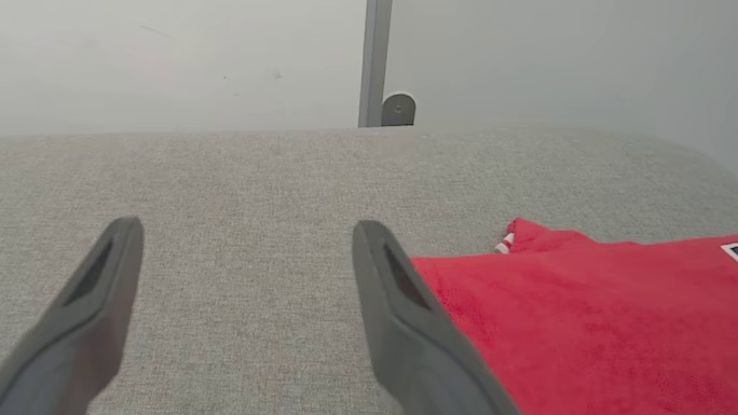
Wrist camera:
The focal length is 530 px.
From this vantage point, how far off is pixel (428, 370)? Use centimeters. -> roughly 8 cm
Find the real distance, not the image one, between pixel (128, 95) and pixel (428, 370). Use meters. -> roughly 0.63 m
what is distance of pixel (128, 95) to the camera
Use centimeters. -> roughly 61 cm
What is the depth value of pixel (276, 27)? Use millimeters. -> roughly 587 mm
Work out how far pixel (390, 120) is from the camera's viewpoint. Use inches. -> roughly 30 in
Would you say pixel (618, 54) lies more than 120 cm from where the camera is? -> no
